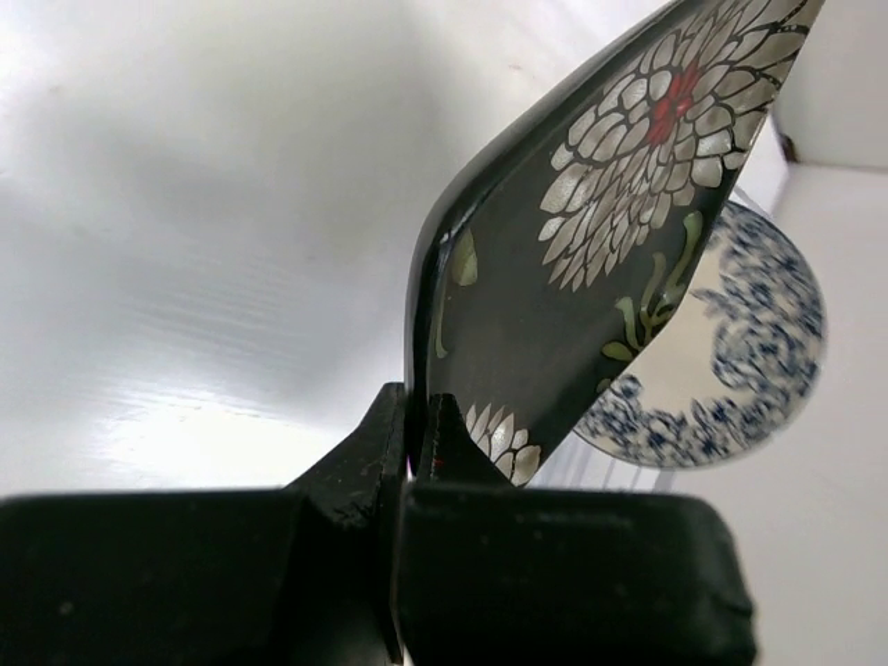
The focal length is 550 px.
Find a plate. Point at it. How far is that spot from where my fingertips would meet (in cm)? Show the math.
Where the fingertips would meet: pixel (421, 399), depth ≈ 14.9 cm
Plate: pixel (686, 408), depth ≈ 43.1 cm
Forward = object depth - fingertip depth = 43.1 - 14.9 = 28.2 cm
Right of the fingertips ≈ 19.8 cm
Down from the fingertips ≈ 3.9 cm
Distance = sqrt(forward^2 + right^2 + down^2) = sqrt(28.2^2 + 19.8^2 + 3.9^2) = 34.7 cm
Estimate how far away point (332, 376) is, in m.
0.358
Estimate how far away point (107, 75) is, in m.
0.222
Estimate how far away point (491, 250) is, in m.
0.143
